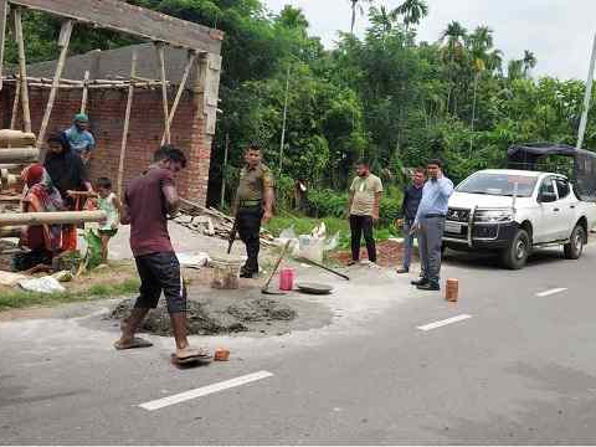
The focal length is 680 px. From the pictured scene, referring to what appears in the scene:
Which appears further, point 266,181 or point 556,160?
point 556,160

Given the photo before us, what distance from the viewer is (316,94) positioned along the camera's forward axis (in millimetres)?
23184

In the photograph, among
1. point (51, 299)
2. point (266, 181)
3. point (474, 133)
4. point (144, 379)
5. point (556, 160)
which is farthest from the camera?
point (474, 133)

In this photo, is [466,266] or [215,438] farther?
[466,266]

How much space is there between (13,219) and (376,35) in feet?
78.3

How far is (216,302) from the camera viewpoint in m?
7.62

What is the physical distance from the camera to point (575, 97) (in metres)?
29.6

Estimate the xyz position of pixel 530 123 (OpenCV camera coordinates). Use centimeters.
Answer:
(1021, -438, 2947)

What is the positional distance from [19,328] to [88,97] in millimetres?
11233

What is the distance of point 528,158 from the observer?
23.2 m

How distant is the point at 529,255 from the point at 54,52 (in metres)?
16.2

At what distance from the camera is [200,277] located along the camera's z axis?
974 centimetres

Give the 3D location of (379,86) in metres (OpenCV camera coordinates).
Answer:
(3.27, -5.51, 27.27)

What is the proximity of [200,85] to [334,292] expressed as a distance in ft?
21.5

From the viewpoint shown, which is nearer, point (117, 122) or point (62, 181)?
point (62, 181)

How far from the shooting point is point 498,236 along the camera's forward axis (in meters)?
12.1

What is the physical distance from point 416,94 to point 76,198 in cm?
2077

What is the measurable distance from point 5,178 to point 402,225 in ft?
27.5

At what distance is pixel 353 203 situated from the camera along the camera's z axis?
38.3ft

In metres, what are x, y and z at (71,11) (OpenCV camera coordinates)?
(-3.72, -3.48, 11.39)

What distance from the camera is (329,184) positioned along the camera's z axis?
24.7 meters

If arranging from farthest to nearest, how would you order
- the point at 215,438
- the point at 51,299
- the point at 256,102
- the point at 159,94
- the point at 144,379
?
the point at 256,102 > the point at 159,94 > the point at 51,299 > the point at 144,379 > the point at 215,438

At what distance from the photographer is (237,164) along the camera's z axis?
720 inches
